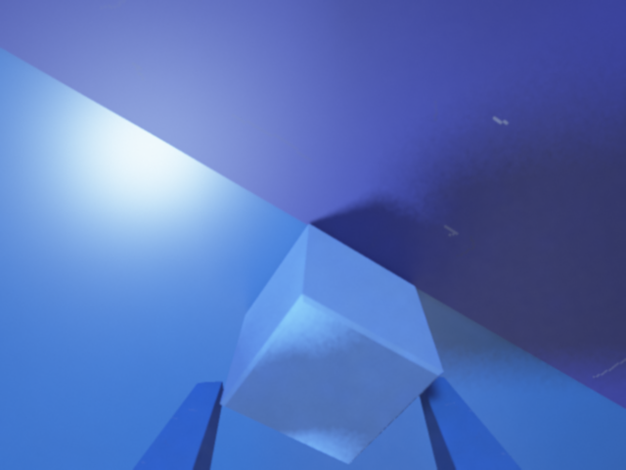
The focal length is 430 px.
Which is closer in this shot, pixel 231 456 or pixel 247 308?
pixel 247 308

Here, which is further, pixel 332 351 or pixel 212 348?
pixel 212 348

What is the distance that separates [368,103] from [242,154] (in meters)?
0.04

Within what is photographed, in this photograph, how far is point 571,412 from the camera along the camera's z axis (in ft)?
0.50

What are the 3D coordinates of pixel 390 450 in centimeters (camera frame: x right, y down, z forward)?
(2.9, 8.1, 16.3)

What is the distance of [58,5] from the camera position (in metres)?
0.10

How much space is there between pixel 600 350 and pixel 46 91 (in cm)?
17.8

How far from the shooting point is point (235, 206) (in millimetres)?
122

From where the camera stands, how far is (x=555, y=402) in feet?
0.49

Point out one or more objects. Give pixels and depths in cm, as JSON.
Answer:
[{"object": "block", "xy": [331, 349], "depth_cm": 9.4}]

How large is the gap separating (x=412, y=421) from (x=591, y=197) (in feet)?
0.31

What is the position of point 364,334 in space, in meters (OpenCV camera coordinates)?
(0.011, 0.021, 0.093)

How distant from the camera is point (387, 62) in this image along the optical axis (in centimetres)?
10.4

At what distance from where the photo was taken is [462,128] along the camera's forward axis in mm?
110

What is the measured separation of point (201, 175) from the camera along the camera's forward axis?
11.8 cm

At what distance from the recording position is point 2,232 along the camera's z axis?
0.13 meters

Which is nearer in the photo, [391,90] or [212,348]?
[391,90]

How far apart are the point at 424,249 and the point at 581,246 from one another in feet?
0.15
